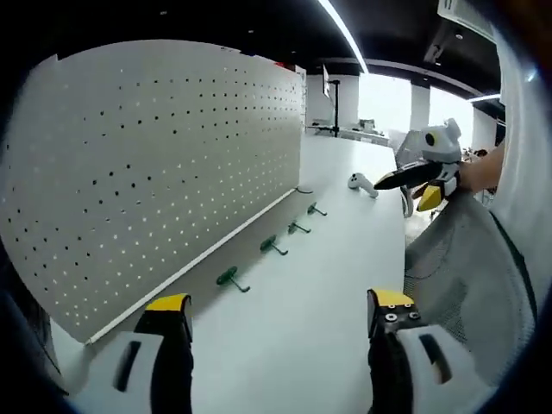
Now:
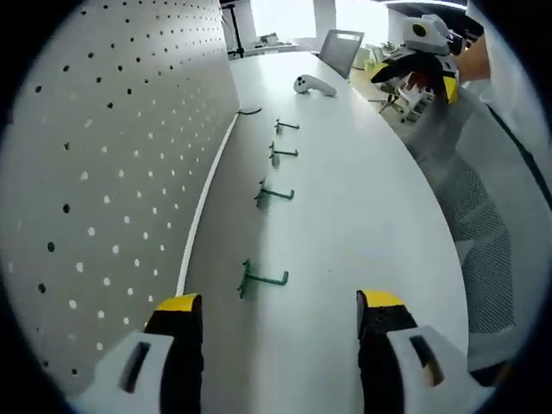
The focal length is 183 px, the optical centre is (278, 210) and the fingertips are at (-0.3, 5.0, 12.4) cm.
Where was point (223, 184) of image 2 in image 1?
[242, 237]
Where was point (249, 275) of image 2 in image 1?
[231, 277]
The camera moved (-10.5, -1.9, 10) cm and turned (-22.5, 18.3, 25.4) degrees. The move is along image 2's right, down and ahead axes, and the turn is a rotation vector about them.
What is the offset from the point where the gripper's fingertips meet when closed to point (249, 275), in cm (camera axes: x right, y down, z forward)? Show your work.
In image 1: (231, 277)
Lens distortion: small
Without the rotation = (231, 277) rotated by (22.5, -18.3, -25.4) degrees = (190, 234)
Shift in x = 190 − 249 = -59 px
Pixels from centre = 190 − 278 = -88 px
Depth = (focal length × move right − pixels from centre × move ahead) / shift = (183 × (-10.5) − (-88) × 10) / (-59) = (-1921.5 − (-880)) / (-59) = -1041.5 / (-59) = 17.7 cm
Right of the camera ≈ -2.9 cm
Down from the camera ≈ 6.5 cm
Offset = (right, down, depth) − fingertips = (-2.9, 6.5, 17.7) − (-0.3, 5.0, 12.4) = (-2.6, 1.5, 5.3) cm
Would the fingertips close on that exact spot? no
